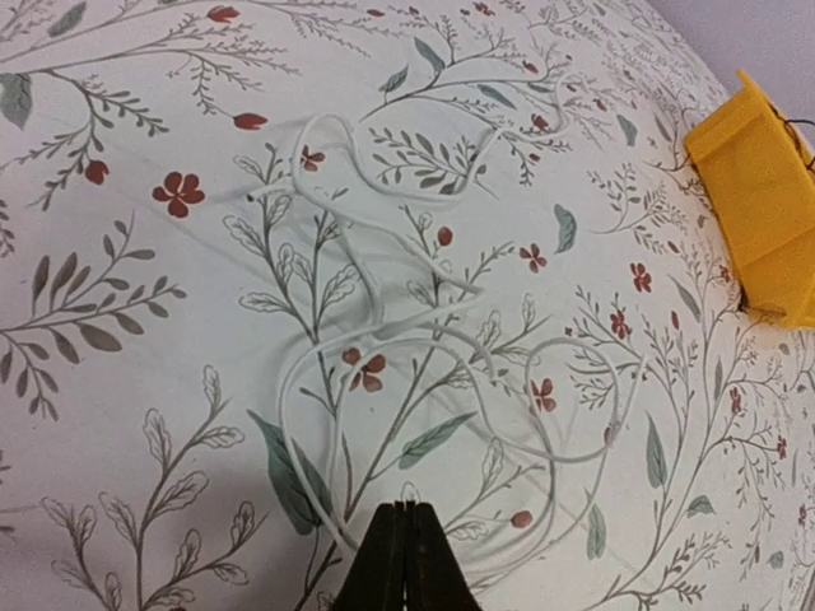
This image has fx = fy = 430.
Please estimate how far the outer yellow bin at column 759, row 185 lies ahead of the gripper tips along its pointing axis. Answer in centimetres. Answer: 16.6 cm
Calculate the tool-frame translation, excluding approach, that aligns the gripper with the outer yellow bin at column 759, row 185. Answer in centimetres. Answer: right 23.7 cm; up 6.3 cm
